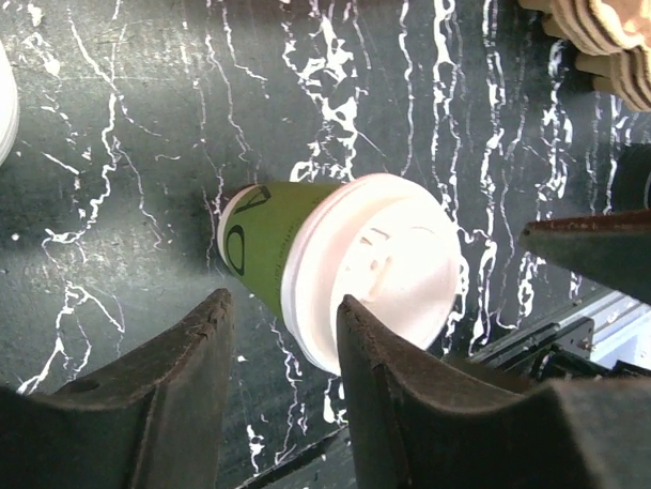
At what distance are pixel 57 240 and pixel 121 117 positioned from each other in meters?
0.069

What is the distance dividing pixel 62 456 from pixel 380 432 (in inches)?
1.94

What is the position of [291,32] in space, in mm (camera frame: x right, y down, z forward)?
(-20, -125, 271)

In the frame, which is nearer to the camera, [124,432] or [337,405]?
[124,432]

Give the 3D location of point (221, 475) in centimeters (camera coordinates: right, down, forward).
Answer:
(-7.1, 15.9, 31.1)

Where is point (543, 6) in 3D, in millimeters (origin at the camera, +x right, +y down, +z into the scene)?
(171, -187, 374)

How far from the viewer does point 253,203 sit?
0.238 metres

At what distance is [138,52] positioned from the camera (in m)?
0.223

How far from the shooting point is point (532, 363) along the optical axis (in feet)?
1.694

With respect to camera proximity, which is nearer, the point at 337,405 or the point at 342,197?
the point at 342,197

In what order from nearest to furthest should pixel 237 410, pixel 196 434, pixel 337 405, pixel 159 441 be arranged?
1. pixel 159 441
2. pixel 196 434
3. pixel 237 410
4. pixel 337 405

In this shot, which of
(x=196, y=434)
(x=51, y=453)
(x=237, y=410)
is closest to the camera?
(x=51, y=453)

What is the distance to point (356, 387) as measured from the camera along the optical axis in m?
0.100

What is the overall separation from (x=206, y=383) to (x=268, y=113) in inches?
8.12

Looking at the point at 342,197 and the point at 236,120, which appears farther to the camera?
the point at 236,120

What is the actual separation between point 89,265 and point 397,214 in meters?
0.159

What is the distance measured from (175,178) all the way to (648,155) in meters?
0.520

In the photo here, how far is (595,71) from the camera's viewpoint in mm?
443

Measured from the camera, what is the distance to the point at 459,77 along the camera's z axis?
363 millimetres

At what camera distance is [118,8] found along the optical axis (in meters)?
0.214

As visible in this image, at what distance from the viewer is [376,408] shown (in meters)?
0.079

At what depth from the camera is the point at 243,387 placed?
306 mm

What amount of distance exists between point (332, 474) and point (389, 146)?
0.267m
